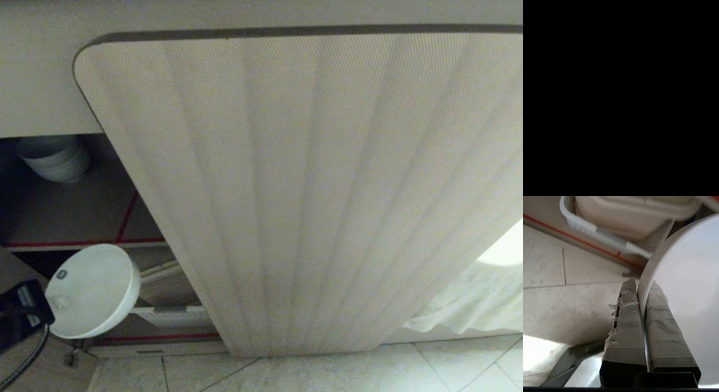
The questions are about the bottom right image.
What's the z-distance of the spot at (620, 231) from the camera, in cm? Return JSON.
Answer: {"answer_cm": 45.9}
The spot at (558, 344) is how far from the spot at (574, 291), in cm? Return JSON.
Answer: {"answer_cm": 21.9}
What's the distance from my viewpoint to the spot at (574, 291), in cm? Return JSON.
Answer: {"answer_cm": 67.3}
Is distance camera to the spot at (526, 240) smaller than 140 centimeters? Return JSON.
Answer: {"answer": true}
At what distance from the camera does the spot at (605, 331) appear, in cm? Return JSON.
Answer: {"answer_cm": 73.7}
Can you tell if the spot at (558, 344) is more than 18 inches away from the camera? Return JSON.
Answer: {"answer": true}
